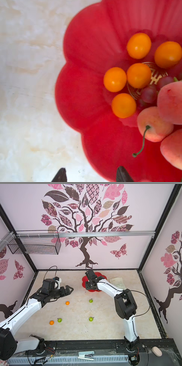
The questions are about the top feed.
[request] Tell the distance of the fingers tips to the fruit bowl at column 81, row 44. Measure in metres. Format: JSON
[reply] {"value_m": 0.151}
